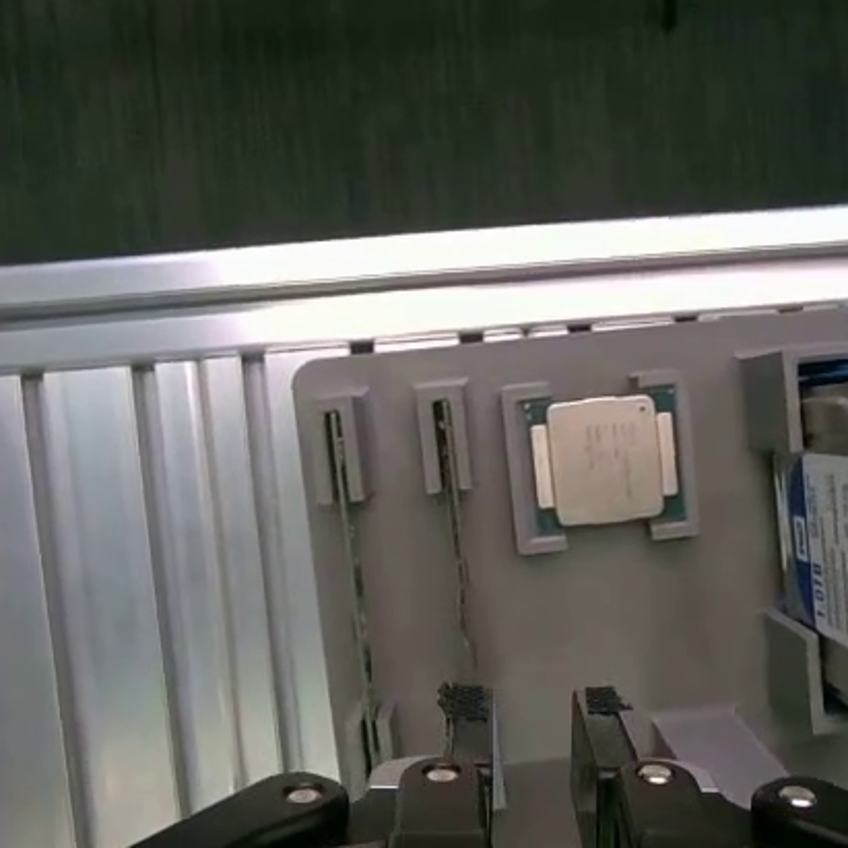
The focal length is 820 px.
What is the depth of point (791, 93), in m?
1.135
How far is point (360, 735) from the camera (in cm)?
28.6
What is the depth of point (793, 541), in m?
0.277
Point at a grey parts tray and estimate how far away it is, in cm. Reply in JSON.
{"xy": [446, 568], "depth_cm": 29.1}
